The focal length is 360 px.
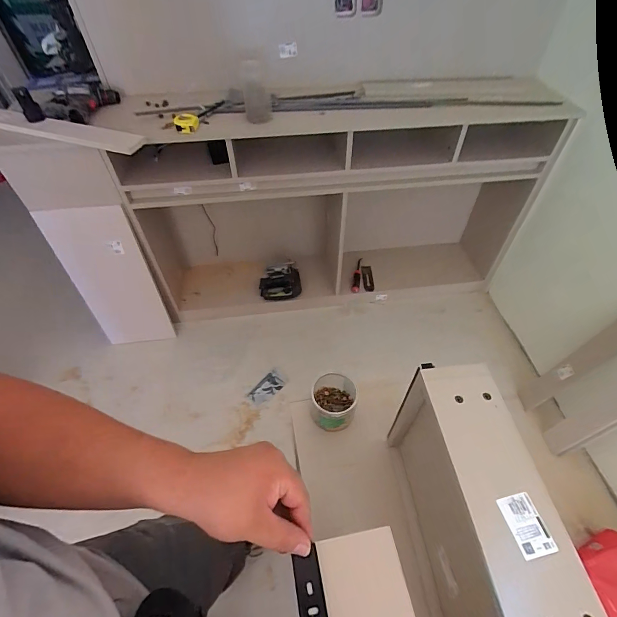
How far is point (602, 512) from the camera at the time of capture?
131.1cm

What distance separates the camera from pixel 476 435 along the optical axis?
470 mm

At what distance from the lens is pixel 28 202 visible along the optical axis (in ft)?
4.012

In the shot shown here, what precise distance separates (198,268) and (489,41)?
5.211 ft

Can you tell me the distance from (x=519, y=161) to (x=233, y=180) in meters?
1.167

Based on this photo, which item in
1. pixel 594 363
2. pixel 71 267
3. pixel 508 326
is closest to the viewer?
pixel 594 363

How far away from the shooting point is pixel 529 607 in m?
0.359

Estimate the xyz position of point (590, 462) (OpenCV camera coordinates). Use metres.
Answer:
(1.101, 0.601, 1.405)

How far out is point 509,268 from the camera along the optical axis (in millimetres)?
1885

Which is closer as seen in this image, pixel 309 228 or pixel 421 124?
pixel 421 124

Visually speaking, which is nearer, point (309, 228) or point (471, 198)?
point (309, 228)

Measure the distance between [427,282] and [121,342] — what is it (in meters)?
1.706

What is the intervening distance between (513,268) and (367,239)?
2.546 feet

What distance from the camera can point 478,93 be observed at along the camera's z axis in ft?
4.640

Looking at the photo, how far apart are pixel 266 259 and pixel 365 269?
0.537m

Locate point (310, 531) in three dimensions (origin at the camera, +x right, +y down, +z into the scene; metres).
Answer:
(0.002, 0.213, 0.343)

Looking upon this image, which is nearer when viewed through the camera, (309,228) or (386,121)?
(386,121)

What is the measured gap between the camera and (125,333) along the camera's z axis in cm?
169.2

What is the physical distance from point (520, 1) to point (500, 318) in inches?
53.18

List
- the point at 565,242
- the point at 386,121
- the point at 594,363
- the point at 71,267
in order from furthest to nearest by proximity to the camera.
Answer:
the point at 565,242 > the point at 71,267 > the point at 594,363 > the point at 386,121

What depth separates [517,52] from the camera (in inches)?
55.17

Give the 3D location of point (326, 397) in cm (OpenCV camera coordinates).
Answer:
(3.9, 19.9, 79.9)

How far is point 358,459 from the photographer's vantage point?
2.431 ft
